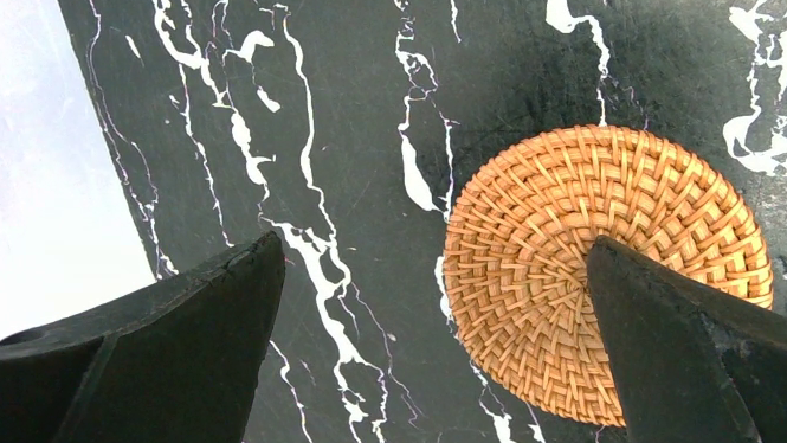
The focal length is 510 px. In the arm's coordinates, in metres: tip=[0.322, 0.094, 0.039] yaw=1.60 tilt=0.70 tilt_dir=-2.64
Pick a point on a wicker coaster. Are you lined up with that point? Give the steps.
Wicker coaster: pixel (589, 181)
Spot straight below the gripper: (451, 228)
Gap right in the picture ~ 0.042 m
Gap up in the picture ~ 0.020 m
Picture right, in the arm's axes = (cos(yaw), sin(yaw)) = (cos(1.60), sin(1.60)) = (-0.029, 1.000)
Picture up, in the arm's axes = (-sin(yaw), cos(yaw)) = (-1.000, -0.029)
Move = gap right * picture right + gap up * picture up = 0.042 * (-0.029, 1.000) + 0.020 * (-1.000, -0.029) = (-0.021, 0.041) m
New position = tip + move = (0.322, 0.094) + (-0.021, 0.041) = (0.301, 0.135) m
Length of the move = sqrt((-0.021)**2 + 0.041**2) = 0.046 m
Lined up (within 0.02 m)? 0.046 >= 0.02, so no
